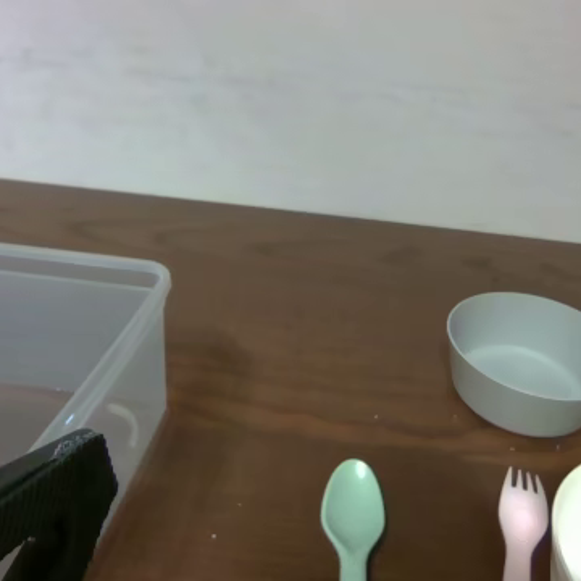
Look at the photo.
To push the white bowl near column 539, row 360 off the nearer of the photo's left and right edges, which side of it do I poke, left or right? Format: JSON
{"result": "left"}

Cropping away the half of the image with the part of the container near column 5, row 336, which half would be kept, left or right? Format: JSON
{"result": "right"}

